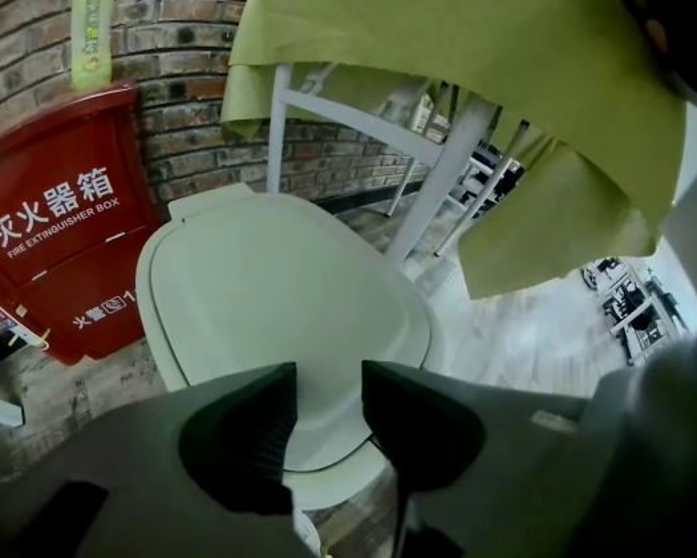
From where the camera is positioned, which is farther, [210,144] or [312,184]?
[312,184]

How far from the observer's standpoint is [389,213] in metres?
1.053

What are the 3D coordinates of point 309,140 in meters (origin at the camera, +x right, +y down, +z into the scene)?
(-0.114, -0.445, 0.549)

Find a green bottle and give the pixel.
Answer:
(93, 11)

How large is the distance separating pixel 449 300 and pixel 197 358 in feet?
2.860

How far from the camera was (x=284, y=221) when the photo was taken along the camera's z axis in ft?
0.641

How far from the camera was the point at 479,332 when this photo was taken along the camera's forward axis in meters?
0.750

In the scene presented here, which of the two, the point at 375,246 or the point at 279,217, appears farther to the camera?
the point at 375,246

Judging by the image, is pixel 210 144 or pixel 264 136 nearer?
pixel 210 144

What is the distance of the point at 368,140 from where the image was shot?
73.1cm

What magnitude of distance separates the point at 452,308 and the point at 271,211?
794 mm

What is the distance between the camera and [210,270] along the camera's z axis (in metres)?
0.137

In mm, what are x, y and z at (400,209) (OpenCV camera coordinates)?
(315, -413, 1151)

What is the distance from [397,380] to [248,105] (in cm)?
51.6

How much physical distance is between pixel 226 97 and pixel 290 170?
1.042ft

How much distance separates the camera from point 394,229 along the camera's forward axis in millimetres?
1011

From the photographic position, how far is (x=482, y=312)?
0.823 meters

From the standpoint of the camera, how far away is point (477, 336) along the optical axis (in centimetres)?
73.2
